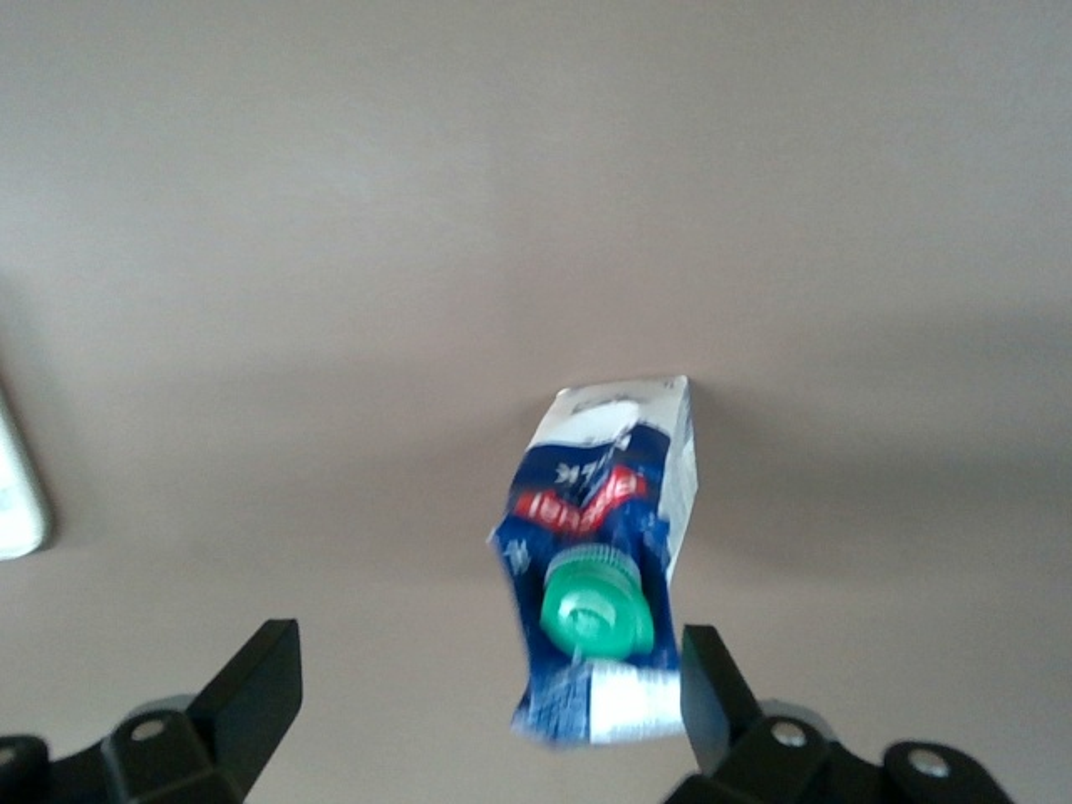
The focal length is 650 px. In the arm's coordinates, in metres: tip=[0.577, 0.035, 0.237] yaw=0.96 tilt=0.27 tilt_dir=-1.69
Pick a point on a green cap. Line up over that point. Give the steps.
Green cap: pixel (593, 615)
Spot straight below the gripper: (538, 558)
Error right in the picture ~ 0.020 m
Error up in the picture ~ -0.011 m
Picture right, in the arm's axes = (cos(yaw), sin(yaw)) = (cos(0.96), sin(0.96)) = (0.574, 0.819)
Picture up, in the arm's axes = (-sin(yaw), cos(yaw)) = (-0.819, 0.574)
Move = error right * picture right + error up * picture up = 0.020 * (0.574, 0.819) + (-0.011) * (-0.819, 0.574) = (0.020, 0.010) m
New position = tip + move = (0.577, 0.035) + (0.020, 0.010) = (0.597, 0.045) m
Distance to move = sqrt(0.020**2 + 0.010**2) = 0.022 m
Lined up before the move (within 0.02 m)? 0.022 >= 0.02, so no
